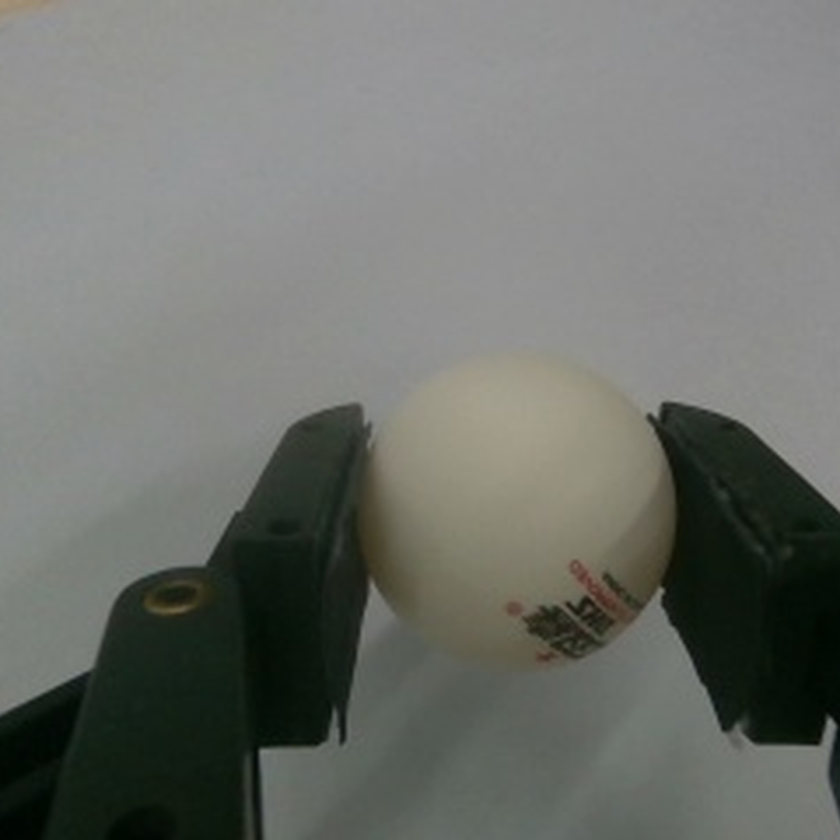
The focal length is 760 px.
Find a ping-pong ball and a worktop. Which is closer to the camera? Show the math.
Ping-pong ball: at (519, 509), depth ≈ 6.9 cm
Worktop: at (47, 264), depth ≈ 17.4 cm
Compare the depths: 6.9 < 17.4
Answer: ping-pong ball
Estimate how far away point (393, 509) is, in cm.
7.8
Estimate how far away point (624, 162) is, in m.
0.22
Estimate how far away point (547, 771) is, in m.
0.12
